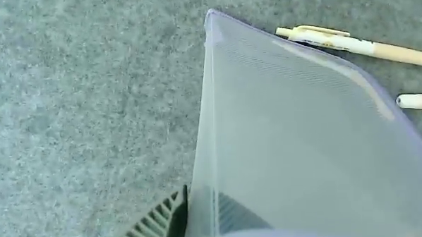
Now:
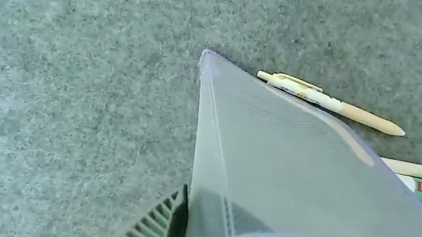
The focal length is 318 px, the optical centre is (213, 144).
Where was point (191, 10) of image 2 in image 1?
out of view
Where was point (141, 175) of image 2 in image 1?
[174, 153]
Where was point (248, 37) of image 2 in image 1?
out of view
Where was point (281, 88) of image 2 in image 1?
[304, 41]
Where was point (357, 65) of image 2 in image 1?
[383, 1]
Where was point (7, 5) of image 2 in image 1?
[20, 4]
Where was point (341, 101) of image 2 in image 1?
[372, 42]
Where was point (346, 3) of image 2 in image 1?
out of view
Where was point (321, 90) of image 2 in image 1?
[348, 34]
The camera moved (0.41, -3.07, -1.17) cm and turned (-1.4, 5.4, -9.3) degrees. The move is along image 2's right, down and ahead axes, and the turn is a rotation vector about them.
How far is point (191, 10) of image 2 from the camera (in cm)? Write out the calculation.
Match in image 1: out of view, so can't triangulate
Depth by eye ≈ 24.7 cm
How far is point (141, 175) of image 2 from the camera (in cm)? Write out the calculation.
Match in image 1: (174, 153)
Lens distortion: small
Without the rotation = (174, 153) rotated by (1.4, -5.4, 9.3) degrees = (143, 136)
Disparity in y = 136 − 175 = -39 px
Pixels from centre = 136 − 144 = -8 px
Depth = (focal length × move down − pixels from centre × move ahead) / disparity = (318 × (-3.07) − (-8) × (-1.17)) / (-39) = (-976.26 − 9.36) / (-39) = -985.62 / (-39) = 25.3 cm
